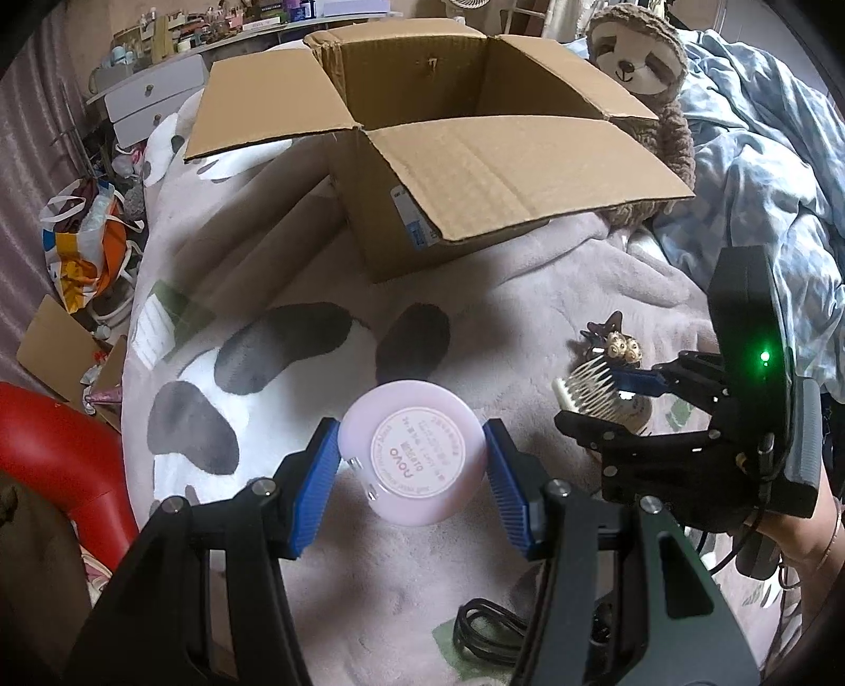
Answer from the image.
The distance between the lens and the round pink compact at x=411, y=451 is 10.8 centimeters.
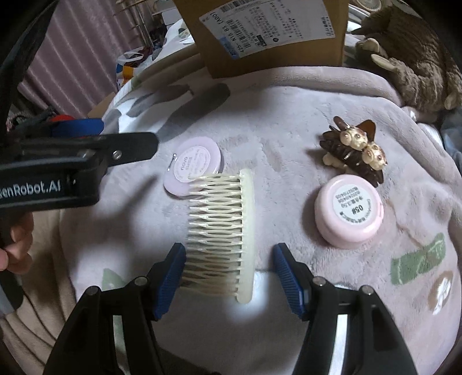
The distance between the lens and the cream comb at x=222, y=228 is 11.6 centimeters.
